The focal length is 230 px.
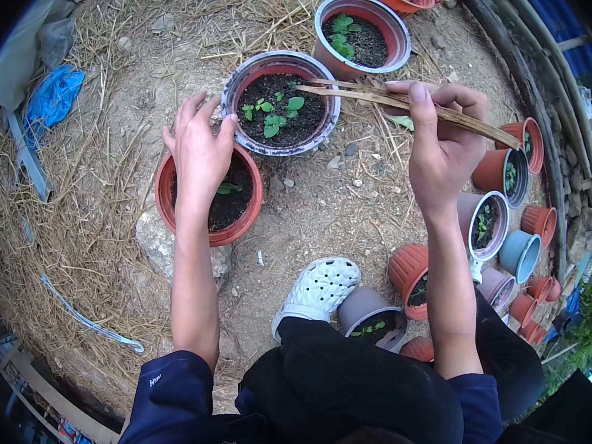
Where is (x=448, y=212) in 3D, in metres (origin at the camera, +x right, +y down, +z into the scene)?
(0.157, -0.011, 0.196)

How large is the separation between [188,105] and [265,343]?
614mm

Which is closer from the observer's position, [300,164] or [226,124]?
[226,124]

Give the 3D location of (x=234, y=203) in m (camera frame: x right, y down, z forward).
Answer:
(-0.105, -0.031, 0.381)

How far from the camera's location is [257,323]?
1.891ft

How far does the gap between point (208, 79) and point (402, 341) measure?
99.3 cm

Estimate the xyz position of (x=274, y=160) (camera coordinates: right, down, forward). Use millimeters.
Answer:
(-46, -129, 465)

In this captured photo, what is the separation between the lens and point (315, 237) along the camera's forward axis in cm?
52.7

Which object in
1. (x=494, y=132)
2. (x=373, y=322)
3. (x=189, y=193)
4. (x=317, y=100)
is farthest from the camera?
(x=373, y=322)

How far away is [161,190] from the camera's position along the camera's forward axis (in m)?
0.319

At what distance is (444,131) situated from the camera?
0.542ft

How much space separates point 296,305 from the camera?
19.31 inches

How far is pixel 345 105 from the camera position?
43.8 cm

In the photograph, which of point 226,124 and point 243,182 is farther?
point 243,182

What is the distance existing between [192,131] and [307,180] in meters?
0.293

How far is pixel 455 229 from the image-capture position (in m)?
0.212

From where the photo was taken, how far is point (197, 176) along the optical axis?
0.239 meters

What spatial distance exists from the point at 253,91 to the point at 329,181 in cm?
24.9

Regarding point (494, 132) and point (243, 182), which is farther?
point (243, 182)

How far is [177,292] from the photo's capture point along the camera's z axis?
0.896 feet

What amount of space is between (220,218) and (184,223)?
139 mm

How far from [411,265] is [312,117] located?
0.371m

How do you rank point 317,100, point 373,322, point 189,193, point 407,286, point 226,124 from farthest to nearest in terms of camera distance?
1. point 373,322
2. point 407,286
3. point 317,100
4. point 226,124
5. point 189,193
